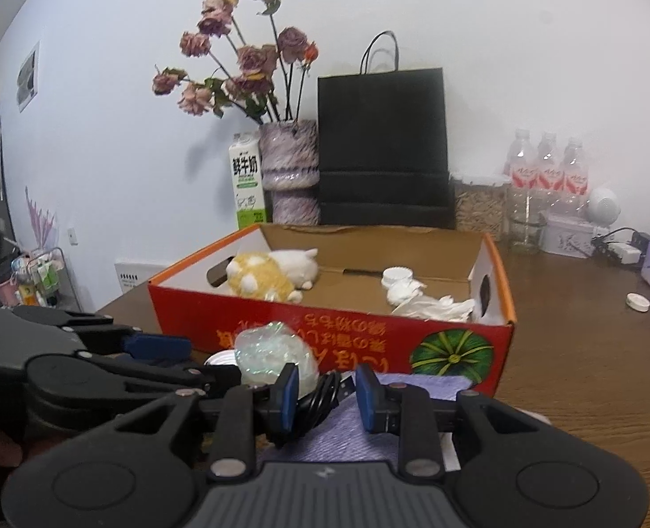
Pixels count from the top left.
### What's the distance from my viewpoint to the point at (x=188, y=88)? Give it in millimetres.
Around 577 millimetres.

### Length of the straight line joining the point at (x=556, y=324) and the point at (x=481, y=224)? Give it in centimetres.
Roughly 31.5 centimetres.

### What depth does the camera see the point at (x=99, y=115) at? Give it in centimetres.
Around 98.9 centimetres.

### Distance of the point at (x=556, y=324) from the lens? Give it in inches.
I'd estimate 12.0 inches.

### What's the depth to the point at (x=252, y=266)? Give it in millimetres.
I'd say 382 millimetres.

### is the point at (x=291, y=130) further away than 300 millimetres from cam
yes

